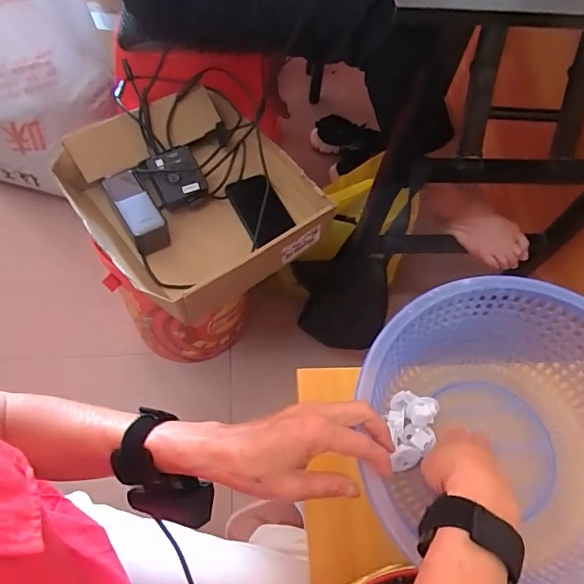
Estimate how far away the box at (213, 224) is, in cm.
78.3
